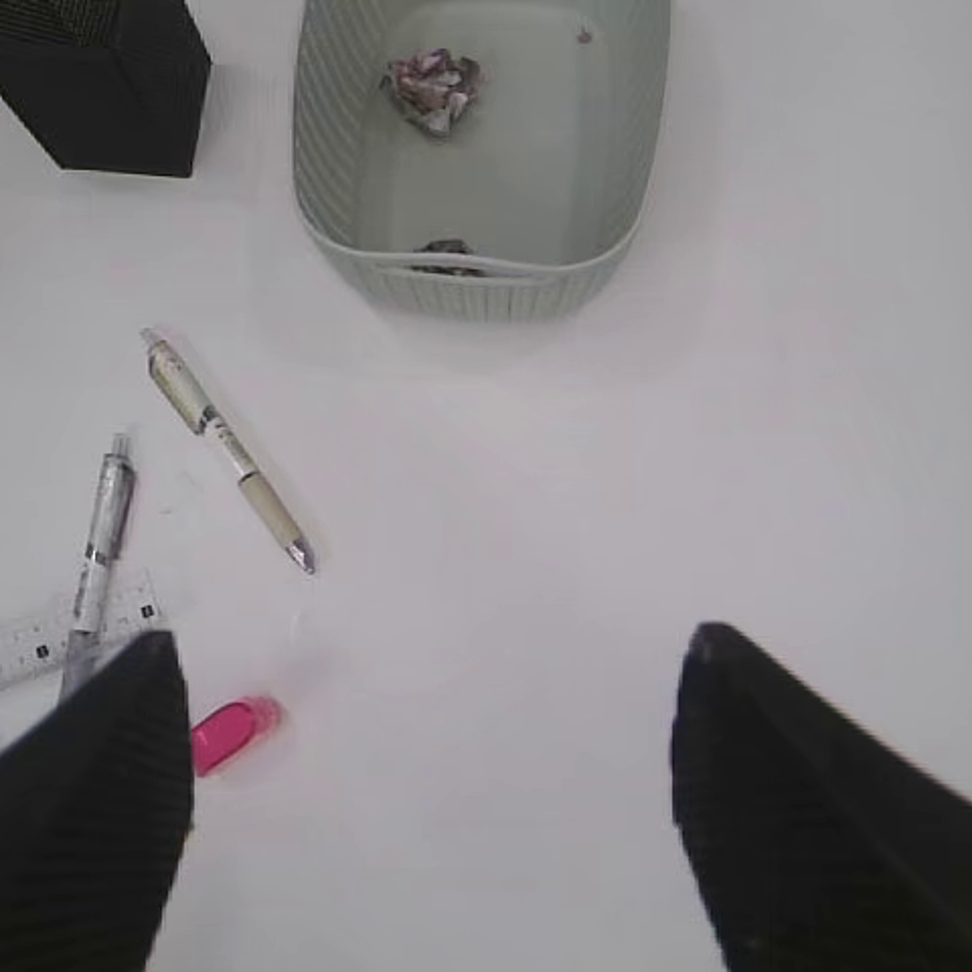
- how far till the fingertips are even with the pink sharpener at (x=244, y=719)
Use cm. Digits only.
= 23.3
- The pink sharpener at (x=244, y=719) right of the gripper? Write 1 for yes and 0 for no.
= 0
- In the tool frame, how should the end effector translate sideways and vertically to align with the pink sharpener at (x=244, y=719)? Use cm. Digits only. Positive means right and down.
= -7.2, 20.2
